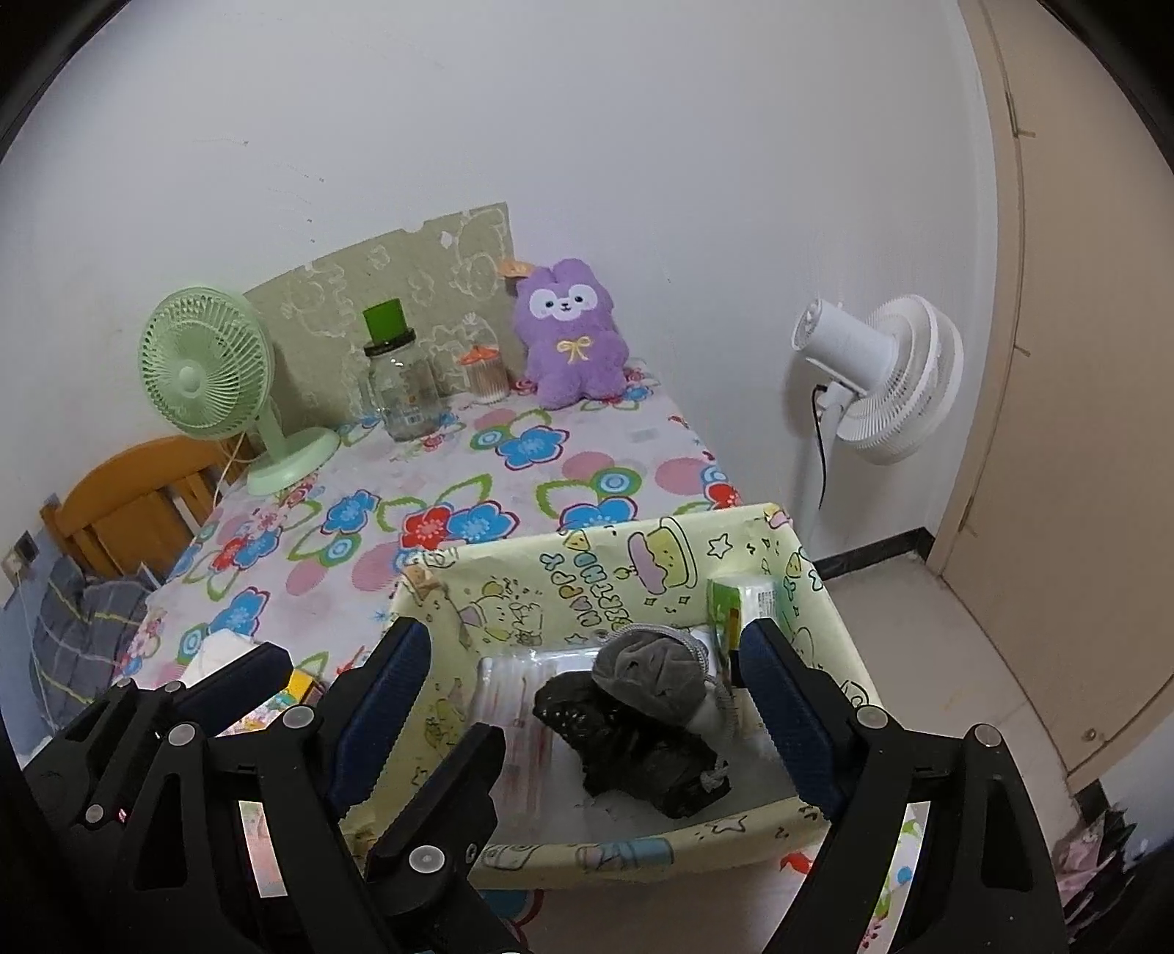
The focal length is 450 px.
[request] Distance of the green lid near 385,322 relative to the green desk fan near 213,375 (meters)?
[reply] 0.24 meters or so.
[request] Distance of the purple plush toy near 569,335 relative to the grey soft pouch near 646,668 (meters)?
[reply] 0.46 meters or so.
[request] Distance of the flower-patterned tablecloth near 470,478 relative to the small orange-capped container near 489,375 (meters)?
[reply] 0.21 meters or so.
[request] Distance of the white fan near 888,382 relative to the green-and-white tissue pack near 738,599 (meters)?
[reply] 0.58 meters or so.
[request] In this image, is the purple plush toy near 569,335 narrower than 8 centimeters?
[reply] No
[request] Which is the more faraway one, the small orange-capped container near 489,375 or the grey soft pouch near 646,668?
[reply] The small orange-capped container lies farther out.
